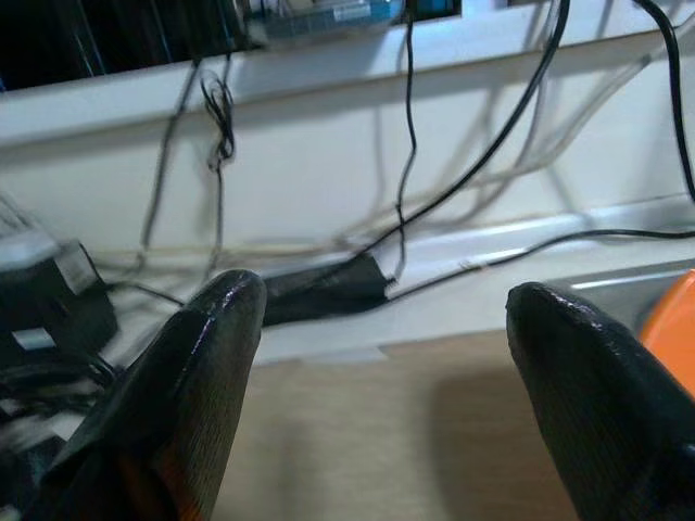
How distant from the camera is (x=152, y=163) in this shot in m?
0.418

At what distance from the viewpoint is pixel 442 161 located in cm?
43.0

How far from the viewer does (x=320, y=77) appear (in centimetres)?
37.5

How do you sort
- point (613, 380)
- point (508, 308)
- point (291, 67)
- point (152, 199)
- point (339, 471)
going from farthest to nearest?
point (152, 199) → point (291, 67) → point (339, 471) → point (508, 308) → point (613, 380)

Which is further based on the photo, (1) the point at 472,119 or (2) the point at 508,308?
(1) the point at 472,119

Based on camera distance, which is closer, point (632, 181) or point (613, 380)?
point (613, 380)

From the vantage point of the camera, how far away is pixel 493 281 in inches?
17.20

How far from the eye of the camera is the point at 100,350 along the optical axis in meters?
0.415

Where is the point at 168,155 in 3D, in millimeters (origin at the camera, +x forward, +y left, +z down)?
(415, 175, -103)

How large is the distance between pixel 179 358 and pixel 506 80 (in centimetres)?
42.0

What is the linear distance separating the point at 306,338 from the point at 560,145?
12.43 inches

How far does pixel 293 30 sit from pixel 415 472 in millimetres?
318

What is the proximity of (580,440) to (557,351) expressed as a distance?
1.5 centimetres

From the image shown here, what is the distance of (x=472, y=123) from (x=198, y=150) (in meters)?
0.264

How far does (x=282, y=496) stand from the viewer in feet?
0.827

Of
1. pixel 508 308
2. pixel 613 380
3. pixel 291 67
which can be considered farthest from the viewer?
pixel 291 67

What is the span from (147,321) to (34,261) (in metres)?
0.119

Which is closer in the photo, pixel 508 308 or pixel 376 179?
pixel 508 308

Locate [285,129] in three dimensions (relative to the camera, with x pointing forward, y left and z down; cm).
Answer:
(41.0, 6.3, -12.6)

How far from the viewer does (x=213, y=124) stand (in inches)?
16.03

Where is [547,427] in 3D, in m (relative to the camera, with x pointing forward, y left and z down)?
(0.084, -0.038, 0.032)

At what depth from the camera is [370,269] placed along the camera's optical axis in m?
0.437

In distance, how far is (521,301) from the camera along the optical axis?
0.095 metres
